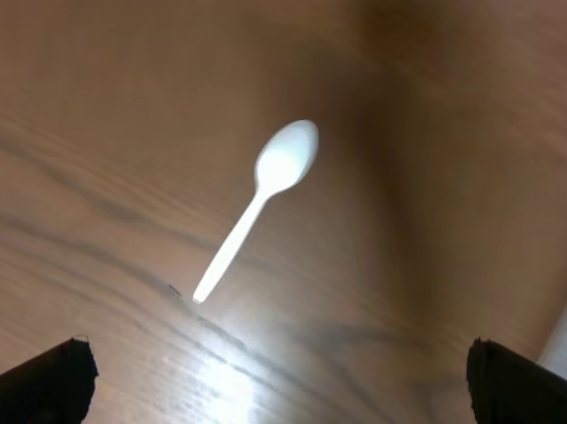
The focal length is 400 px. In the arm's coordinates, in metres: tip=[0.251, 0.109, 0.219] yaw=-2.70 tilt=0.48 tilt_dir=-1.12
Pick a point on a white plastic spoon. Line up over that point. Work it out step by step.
White plastic spoon: at (286, 158)
Going straight down, the gripper lands at: (276, 268)
Offset right in the picture ≈ 0.007 m
Offset up in the picture ≈ 0.089 m
Picture right, in the arm's axes = (cos(yaw), sin(yaw)) = (cos(-2.70), sin(-2.70)) = (-0.904, -0.427)
Picture up, in the arm's axes = (-sin(yaw), cos(yaw)) = (0.427, -0.904)
Move = offset right × picture right + offset up × picture up = 0.007 × (-0.904, -0.427) + 0.089 × (0.427, -0.904) = (0.032, -0.083) m
Goal = tip + move = (0.251, 0.109) + (0.032, -0.083) = (0.283, 0.026) m
Length of the move = √(0.032² + (-0.083)²) = 0.089 m
Lined up already (within 0.02 m)? 0.089 ≥ 0.02, so no
